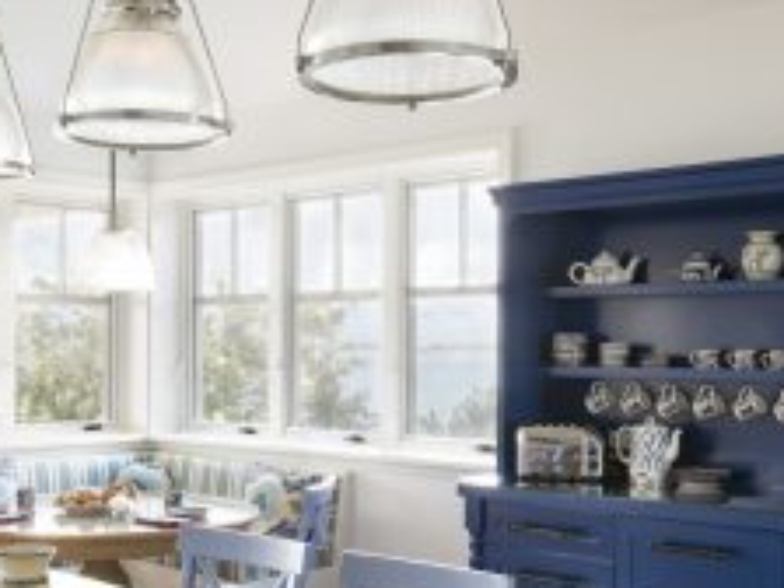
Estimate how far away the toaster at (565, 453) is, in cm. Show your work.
Edges: (515, 453), (605, 453)
Physical size ≈ 34.8 cm
Size in pixels = 605 − 515 = 90 px
Focal length ≈ 1190 px
Distance = focal length × physical size / size in pixels = 1190 × 34.8 / 90 = 460.1 cm
